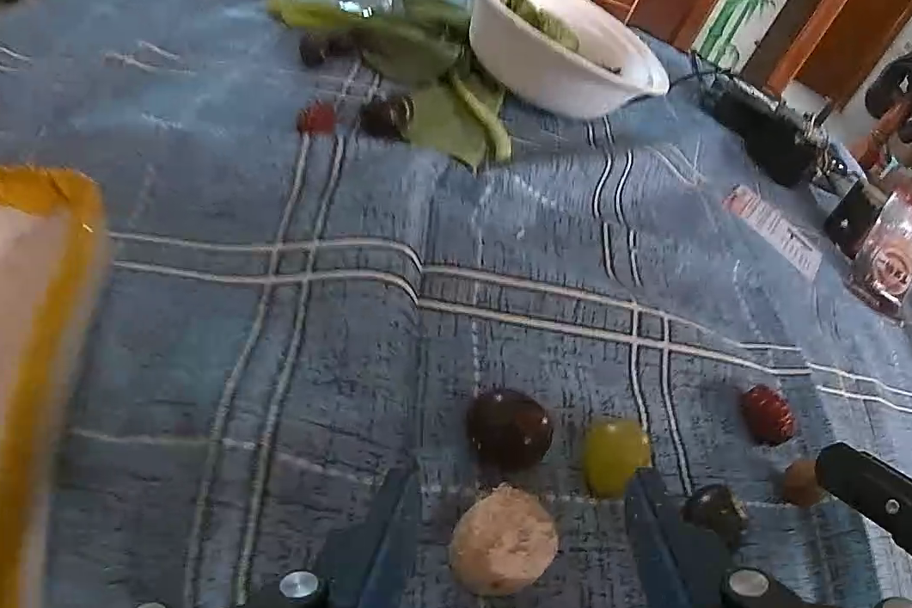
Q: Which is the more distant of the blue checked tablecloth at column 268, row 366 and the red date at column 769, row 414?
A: The red date.
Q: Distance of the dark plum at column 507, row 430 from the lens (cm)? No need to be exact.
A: 16 cm.
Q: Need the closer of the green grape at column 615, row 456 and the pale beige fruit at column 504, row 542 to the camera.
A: The pale beige fruit.
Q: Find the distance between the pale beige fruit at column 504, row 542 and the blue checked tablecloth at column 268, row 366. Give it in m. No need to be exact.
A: 0.09 m.
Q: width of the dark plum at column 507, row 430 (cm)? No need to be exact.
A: 3 cm.
